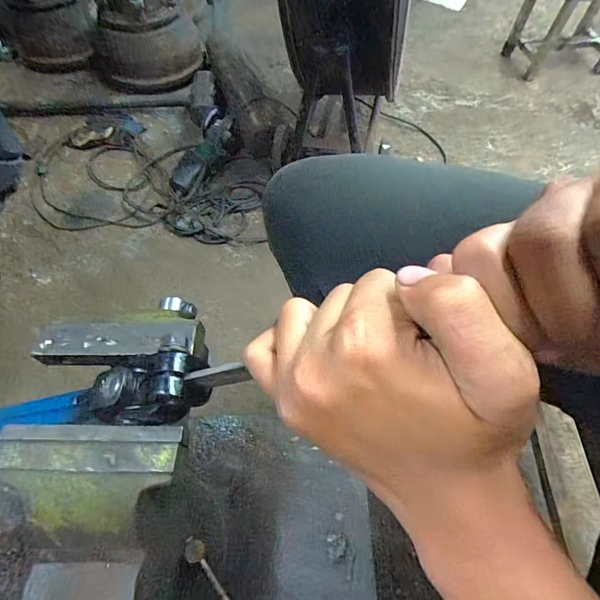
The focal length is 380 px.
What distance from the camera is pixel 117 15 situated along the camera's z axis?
3.313 ft

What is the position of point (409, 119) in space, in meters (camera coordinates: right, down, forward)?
(0.340, -0.560, 1.180)

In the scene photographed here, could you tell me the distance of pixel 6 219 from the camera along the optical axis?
928 millimetres

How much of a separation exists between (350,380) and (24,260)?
39.65 inches

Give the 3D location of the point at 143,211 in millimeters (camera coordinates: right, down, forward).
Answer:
(-388, -220, 943)

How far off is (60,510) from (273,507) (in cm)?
17.1

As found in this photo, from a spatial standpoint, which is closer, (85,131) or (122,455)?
(122,455)

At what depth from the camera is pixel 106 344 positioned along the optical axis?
0.802ft

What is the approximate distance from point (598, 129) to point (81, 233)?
1503mm

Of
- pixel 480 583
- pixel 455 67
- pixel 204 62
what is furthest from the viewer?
pixel 455 67

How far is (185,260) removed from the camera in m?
0.896

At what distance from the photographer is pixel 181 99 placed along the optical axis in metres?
1.113

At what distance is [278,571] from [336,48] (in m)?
0.825

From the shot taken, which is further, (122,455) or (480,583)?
(122,455)

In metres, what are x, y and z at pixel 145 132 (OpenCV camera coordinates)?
(-0.444, -0.483, 1.092)

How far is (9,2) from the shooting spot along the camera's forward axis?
3.528 feet

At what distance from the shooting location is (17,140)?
1.014m

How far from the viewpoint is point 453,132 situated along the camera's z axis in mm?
1141

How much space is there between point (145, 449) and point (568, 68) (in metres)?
1.720

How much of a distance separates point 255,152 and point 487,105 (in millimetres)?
764

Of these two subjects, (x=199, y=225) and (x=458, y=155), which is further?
(x=458, y=155)

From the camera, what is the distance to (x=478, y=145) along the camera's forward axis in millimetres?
1108

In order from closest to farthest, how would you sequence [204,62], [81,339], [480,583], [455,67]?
[480,583]
[81,339]
[204,62]
[455,67]
